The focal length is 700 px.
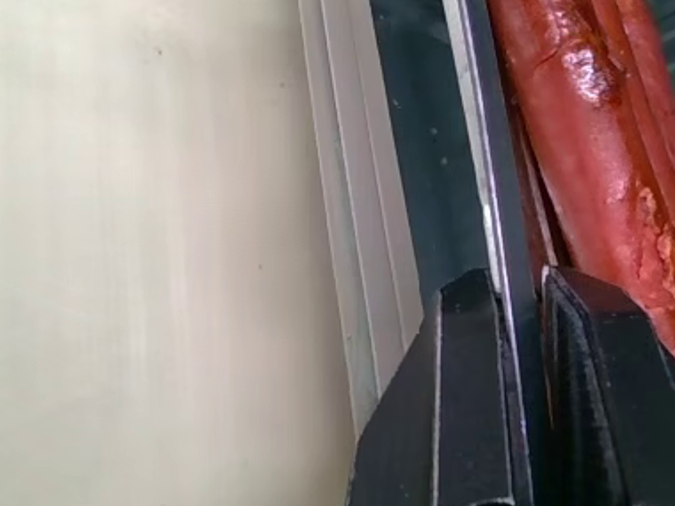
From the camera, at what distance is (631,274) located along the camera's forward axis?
0.098 metres

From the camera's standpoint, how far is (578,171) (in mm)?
103

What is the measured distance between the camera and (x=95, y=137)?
176 millimetres

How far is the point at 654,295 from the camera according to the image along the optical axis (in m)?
0.097

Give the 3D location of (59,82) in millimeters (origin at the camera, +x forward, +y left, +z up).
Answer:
(174, 66, 41)

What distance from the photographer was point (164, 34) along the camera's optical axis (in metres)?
0.203

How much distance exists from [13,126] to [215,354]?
0.069m

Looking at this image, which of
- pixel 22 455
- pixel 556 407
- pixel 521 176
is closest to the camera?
pixel 556 407

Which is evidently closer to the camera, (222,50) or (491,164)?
(491,164)

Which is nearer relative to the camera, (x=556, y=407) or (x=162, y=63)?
(x=556, y=407)

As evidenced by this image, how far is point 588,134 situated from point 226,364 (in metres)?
0.110

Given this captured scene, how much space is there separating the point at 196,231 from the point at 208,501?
0.221 feet

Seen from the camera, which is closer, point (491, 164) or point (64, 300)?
point (491, 164)

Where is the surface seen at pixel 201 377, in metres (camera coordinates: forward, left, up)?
(0.173, 0.032, -0.030)

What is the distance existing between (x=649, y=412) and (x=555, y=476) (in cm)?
1.9

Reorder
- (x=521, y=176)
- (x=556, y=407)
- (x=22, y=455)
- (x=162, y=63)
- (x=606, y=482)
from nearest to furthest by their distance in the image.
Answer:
(x=606, y=482) < (x=556, y=407) < (x=521, y=176) < (x=22, y=455) < (x=162, y=63)

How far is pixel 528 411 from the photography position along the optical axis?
80 mm

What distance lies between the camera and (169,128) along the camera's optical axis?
193mm

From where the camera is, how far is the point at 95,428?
150 mm

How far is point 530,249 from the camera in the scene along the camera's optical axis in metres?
0.100

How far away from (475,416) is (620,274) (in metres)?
0.046

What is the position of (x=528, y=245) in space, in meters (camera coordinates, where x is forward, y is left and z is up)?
(0.099, -0.028, 0.001)
